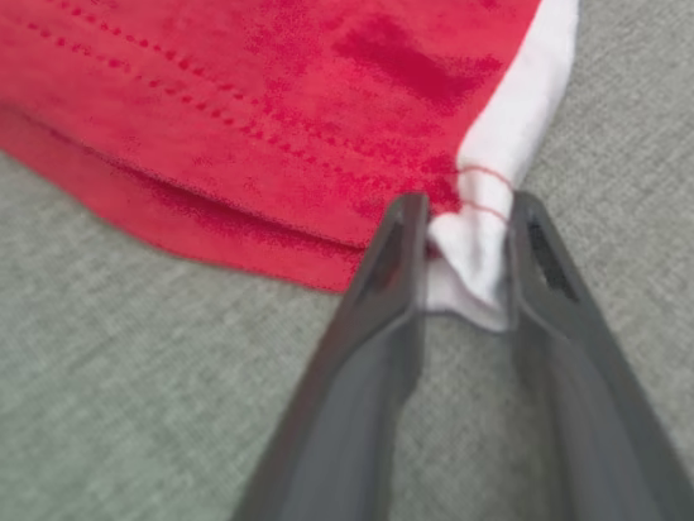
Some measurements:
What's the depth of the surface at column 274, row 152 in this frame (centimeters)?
about 9.9 centimeters
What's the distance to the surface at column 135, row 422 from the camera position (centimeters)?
about 9.0 centimeters
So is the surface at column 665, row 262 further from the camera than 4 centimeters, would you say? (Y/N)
Y
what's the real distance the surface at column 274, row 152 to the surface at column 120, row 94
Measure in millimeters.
about 25 millimeters
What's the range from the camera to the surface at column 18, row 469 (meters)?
about 0.089 meters
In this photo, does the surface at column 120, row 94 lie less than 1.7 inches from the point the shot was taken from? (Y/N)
N
